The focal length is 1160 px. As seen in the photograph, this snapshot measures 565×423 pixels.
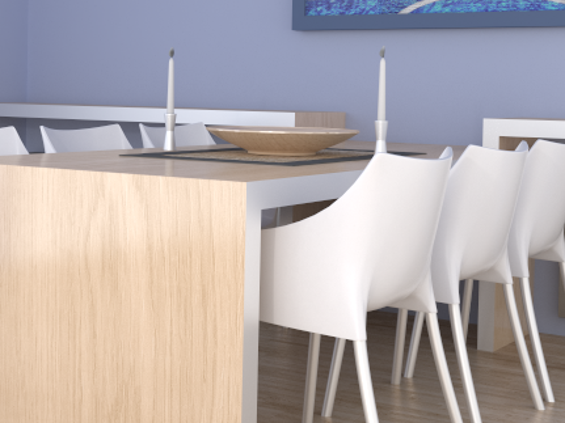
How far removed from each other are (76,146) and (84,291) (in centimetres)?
132

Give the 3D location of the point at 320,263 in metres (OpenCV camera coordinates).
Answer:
(0.08, 0.12, 2.73)

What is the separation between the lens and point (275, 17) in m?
5.20

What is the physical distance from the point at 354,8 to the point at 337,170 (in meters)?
2.01

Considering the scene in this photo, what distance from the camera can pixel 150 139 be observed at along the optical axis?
4.34 metres

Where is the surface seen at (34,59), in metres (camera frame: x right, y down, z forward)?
(-1.28, -0.78, 5.89)

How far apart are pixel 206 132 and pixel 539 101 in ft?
4.30

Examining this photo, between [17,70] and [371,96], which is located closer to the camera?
[371,96]

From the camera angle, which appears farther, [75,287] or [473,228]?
[473,228]

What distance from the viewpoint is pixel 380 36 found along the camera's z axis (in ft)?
16.3

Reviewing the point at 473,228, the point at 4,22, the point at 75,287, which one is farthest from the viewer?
the point at 4,22

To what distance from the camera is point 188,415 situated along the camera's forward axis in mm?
2746

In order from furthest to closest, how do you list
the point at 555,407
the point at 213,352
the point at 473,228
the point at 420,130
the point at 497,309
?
the point at 420,130 > the point at 497,309 > the point at 555,407 > the point at 473,228 > the point at 213,352

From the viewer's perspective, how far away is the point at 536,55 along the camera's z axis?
4662 mm

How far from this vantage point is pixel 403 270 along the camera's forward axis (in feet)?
9.20

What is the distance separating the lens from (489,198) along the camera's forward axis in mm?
3252

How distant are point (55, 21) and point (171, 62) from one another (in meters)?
2.16

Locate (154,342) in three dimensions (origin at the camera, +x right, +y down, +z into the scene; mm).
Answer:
(-306, 311, 2777)

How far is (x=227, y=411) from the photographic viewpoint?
269cm

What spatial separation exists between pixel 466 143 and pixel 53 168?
2350 millimetres

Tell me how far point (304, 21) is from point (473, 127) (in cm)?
86

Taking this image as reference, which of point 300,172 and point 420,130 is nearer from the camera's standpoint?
point 300,172

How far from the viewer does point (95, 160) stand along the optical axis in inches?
128
